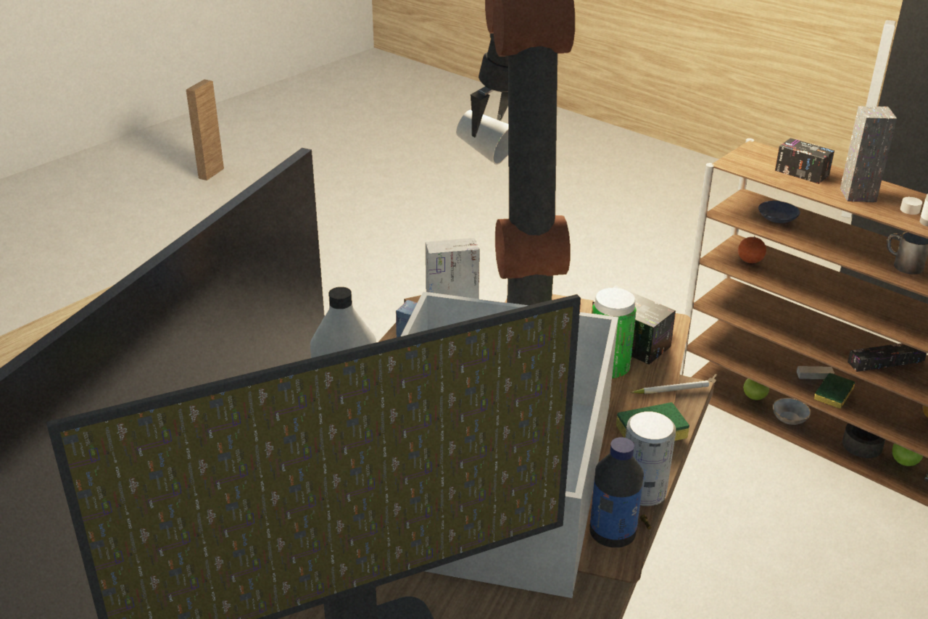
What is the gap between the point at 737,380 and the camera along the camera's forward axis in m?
3.23

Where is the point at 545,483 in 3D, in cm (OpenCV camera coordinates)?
(9.3, 19.7, 121.0)

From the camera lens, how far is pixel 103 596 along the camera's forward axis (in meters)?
1.03

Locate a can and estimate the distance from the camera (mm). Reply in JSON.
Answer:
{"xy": [652, 453], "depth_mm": 1434}

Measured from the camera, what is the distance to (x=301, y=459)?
1.04 metres

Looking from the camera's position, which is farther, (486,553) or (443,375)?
(486,553)

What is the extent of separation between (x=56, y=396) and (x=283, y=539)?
1.552 ft

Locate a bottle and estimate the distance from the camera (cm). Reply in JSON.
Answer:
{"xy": [616, 496], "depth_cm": 137.6}

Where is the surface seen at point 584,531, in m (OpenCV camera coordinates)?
(0.163, 0.301, 1.443)

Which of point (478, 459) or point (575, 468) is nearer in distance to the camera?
point (478, 459)

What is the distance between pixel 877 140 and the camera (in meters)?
2.53

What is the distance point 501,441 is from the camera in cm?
114.6

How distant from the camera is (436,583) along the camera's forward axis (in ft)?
4.51

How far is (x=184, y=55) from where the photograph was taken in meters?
4.81

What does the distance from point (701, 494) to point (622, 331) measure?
1271mm

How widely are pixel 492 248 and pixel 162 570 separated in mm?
2922

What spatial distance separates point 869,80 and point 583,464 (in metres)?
3.17

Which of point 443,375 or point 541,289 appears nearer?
point 443,375

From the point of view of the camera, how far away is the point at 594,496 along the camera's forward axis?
55.49 inches
